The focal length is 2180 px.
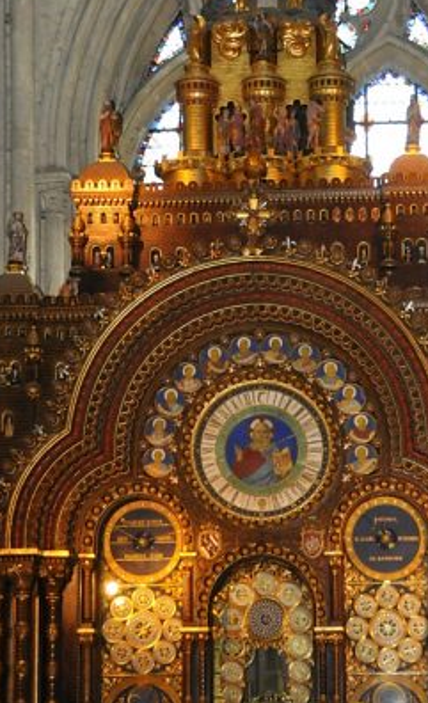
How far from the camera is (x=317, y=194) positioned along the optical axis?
24.6 metres

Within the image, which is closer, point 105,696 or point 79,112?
point 105,696

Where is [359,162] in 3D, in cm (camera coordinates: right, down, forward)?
(171, -223, 2561)

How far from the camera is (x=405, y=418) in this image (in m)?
22.9

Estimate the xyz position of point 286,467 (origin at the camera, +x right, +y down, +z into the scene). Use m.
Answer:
(0.78, 1.24, 23.20)

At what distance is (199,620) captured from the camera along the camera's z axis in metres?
22.8

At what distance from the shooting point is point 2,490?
75.3 feet

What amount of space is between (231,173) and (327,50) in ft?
7.38

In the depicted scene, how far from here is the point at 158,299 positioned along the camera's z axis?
23.3 meters

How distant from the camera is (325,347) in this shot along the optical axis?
2339 centimetres

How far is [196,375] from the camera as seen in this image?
23.5 metres

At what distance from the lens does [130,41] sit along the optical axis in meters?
31.6

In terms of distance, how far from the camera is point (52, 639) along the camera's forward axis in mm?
22827

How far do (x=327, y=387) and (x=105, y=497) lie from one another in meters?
2.65

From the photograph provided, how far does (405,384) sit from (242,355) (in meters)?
1.82

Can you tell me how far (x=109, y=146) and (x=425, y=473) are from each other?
5758 mm

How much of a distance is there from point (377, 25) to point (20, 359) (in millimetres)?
10720

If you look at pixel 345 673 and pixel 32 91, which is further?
pixel 32 91

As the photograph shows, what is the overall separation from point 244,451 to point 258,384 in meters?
0.74

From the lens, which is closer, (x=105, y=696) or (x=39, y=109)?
(x=105, y=696)

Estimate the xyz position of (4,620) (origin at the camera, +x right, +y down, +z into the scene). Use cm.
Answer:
(-219, 281, 2280)
